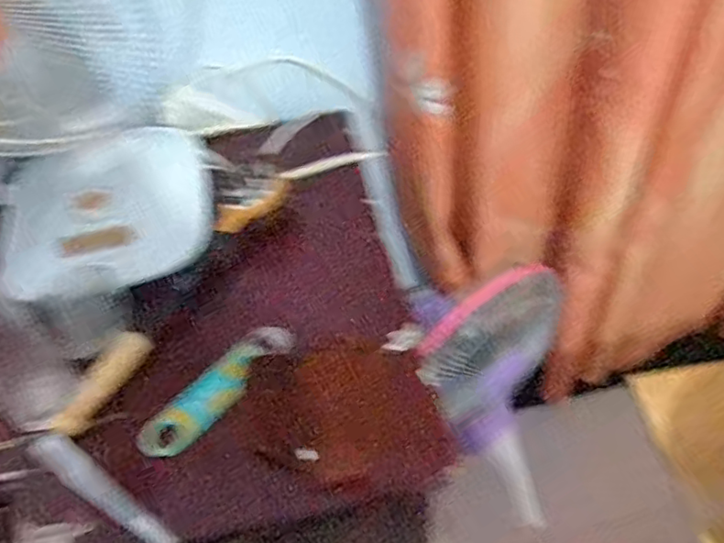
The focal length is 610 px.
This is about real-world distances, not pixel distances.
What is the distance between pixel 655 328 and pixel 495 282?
0.433 meters

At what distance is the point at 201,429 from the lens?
0.613 metres

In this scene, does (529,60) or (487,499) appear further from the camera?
(487,499)

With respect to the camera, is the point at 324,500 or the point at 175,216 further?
the point at 324,500

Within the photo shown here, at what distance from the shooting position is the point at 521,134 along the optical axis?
98.5 centimetres

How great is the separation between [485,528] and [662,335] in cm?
58.6

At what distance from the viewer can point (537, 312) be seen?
4.146ft

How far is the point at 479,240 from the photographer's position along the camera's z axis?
116.2cm

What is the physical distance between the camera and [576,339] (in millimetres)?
1304

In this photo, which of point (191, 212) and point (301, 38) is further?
point (301, 38)

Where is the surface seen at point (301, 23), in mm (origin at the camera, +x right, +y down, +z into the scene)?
(-90, -370, 917)

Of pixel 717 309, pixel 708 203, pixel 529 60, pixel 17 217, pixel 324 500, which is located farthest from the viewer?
pixel 717 309

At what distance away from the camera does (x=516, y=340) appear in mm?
1349

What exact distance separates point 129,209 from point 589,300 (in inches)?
35.26

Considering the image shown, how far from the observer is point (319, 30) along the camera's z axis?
918 millimetres

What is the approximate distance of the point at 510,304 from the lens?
1264mm

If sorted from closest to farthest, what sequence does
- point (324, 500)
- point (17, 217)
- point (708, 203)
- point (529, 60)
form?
1. point (17, 217)
2. point (529, 60)
3. point (324, 500)
4. point (708, 203)

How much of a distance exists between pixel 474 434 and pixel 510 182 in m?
0.583

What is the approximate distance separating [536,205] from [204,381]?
0.691m

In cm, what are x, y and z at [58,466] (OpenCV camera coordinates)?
(-28.3, 18.1, 57.1)

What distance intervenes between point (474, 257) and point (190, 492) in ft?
2.152

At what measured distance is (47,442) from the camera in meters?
0.577

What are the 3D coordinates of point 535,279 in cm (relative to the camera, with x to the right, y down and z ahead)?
(34.2, 1.5, 120.8)
